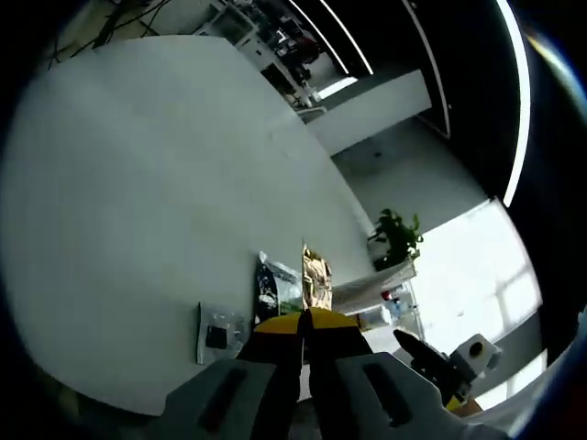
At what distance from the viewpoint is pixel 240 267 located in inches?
9.03

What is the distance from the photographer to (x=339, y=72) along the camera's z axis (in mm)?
4117

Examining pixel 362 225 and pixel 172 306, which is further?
pixel 362 225

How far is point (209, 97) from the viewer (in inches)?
12.42

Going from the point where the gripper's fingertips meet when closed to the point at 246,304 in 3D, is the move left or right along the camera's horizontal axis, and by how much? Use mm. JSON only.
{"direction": "left", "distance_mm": 58}

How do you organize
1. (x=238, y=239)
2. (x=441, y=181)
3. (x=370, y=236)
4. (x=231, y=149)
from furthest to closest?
(x=441, y=181), (x=370, y=236), (x=231, y=149), (x=238, y=239)

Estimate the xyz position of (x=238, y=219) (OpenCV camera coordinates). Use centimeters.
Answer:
(-8.3, 0.0, 26.3)

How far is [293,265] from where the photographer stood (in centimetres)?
33.4

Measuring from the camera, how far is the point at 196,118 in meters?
0.261

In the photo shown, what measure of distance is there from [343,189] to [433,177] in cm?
230.7

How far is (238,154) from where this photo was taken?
331 mm

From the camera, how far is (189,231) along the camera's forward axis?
0.609 ft

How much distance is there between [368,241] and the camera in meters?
1.075

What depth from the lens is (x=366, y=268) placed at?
82.0 centimetres

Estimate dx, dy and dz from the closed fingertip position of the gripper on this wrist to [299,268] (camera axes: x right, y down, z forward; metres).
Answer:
(0.006, 0.038, 0.223)

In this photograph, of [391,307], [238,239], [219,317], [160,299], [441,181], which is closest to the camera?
[160,299]

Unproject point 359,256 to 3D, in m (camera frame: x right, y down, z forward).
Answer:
(0.271, 0.159, 0.805)

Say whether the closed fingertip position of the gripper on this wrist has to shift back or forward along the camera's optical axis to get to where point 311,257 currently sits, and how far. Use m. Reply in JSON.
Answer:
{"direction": "forward", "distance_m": 0.018}

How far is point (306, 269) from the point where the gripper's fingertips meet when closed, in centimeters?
2.0

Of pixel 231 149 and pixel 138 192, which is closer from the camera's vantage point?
pixel 138 192

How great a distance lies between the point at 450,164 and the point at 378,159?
1351 mm

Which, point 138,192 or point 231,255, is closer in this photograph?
point 138,192

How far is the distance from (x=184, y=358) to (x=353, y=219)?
994mm

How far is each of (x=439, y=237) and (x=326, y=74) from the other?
15.649 feet

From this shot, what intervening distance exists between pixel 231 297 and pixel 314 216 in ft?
1.165

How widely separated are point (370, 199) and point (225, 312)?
306.5 centimetres

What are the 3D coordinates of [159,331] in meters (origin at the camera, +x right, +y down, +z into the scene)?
(-0.115, 0.093, 0.110)
